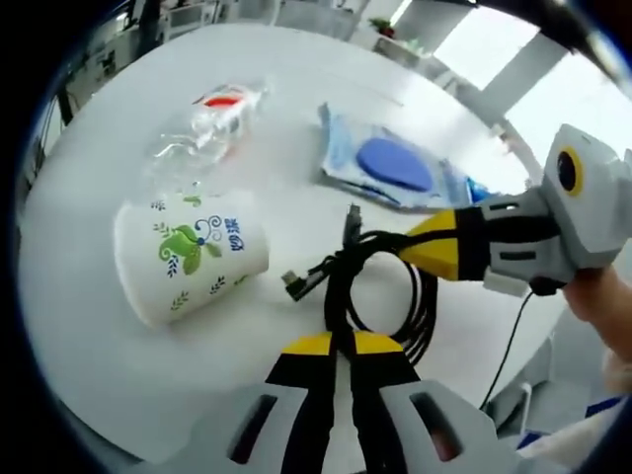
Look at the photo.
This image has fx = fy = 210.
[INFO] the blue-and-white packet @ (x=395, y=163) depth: 9.3 inches
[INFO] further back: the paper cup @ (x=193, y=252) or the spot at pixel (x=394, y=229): the spot at pixel (x=394, y=229)
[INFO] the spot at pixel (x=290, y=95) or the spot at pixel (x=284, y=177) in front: the spot at pixel (x=284, y=177)
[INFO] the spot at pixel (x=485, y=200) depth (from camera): 5.0 inches
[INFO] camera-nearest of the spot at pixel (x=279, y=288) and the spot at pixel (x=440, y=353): the spot at pixel (x=279, y=288)
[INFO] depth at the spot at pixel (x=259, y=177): 6.8 inches
